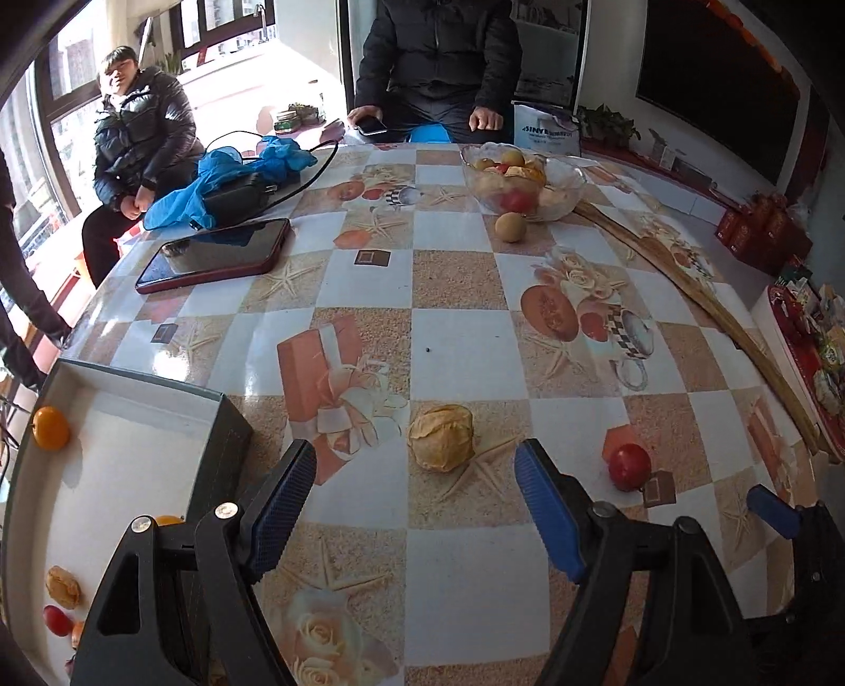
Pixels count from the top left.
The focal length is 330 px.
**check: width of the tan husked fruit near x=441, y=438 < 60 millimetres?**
Yes

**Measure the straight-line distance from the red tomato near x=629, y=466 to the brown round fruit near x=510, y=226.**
My estimate is 197 millimetres.

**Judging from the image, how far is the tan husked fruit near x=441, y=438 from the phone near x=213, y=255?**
I get 254 millimetres.

